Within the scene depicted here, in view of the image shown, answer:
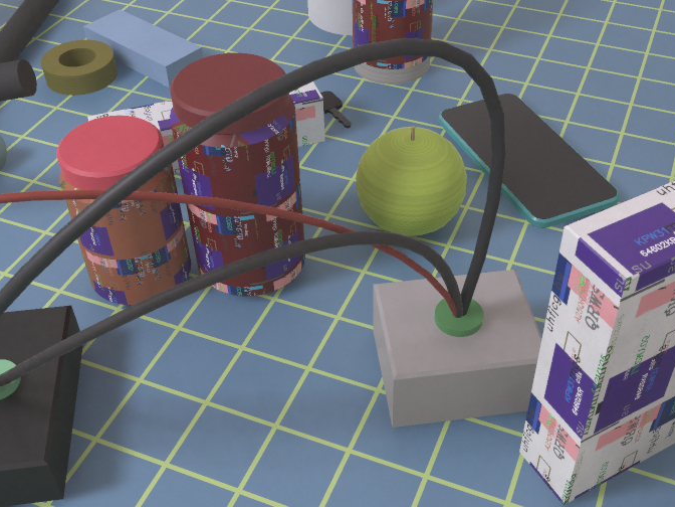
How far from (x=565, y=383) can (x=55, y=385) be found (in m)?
0.270

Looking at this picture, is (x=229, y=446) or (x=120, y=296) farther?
(x=120, y=296)

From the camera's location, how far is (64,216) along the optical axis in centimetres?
63.7

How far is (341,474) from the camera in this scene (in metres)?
0.471

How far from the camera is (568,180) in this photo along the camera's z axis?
0.640 m

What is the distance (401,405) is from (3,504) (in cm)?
21.6

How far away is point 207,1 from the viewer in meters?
0.879

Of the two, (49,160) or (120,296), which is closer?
(120,296)

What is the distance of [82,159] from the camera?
1.654 feet

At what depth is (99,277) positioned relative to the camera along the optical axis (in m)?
0.551

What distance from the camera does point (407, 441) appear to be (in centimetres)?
48.6

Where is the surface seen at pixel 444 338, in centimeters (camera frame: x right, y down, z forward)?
(5.9, 4.7, 47.9)

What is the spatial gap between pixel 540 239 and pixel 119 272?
0.286 meters

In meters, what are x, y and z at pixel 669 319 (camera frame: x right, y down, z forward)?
(0.147, 0.029, 0.379)

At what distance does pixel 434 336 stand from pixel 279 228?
12.2 centimetres

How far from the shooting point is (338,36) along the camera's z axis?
82.1cm
